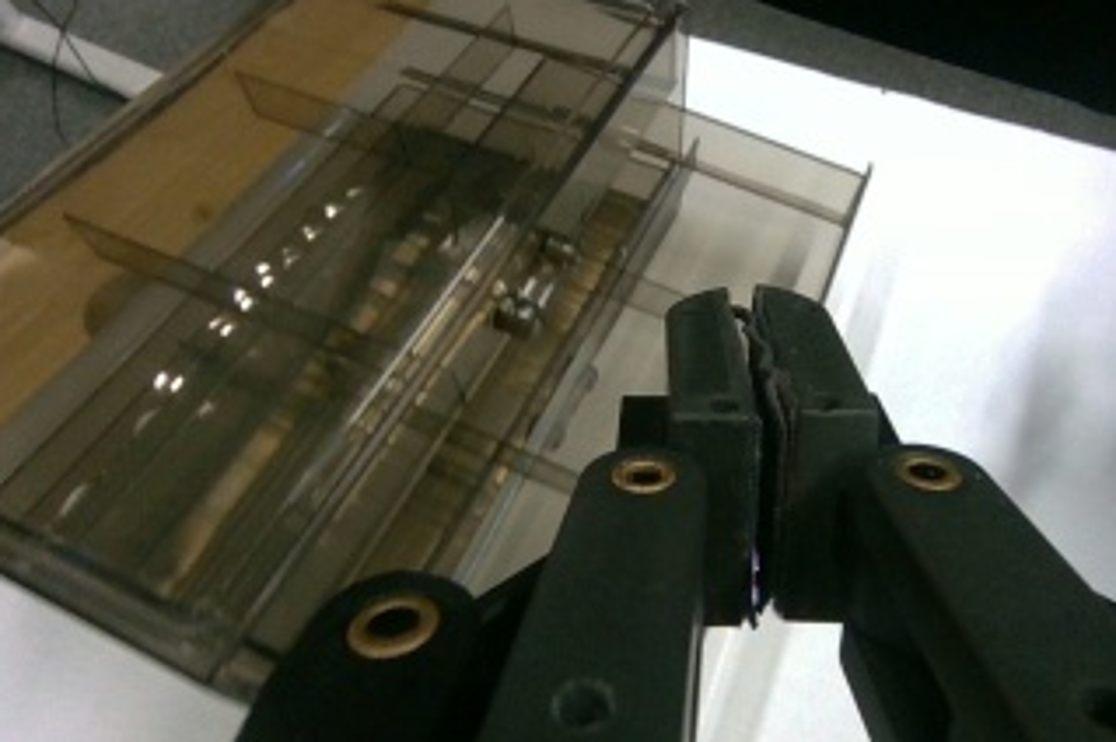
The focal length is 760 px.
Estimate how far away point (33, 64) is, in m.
1.358
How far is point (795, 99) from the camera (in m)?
0.387
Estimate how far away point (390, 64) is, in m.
0.305
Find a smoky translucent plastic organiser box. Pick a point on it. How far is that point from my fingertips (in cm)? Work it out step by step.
Where the fingertips would meet: at (737, 372), depth ≈ 11.2 cm
Smoky translucent plastic organiser box: at (295, 327), depth ≈ 20.0 cm
Forward = object depth - fingertip depth = 20.0 - 11.2 = 8.8 cm
Right of the fingertips ≈ -10.9 cm
Down from the fingertips ≈ -0.7 cm
Total distance = sqrt(forward^2 + right^2 + down^2) = sqrt(8.8^2 + (-10.9)^2 + (-0.7)^2) = 14.0 cm
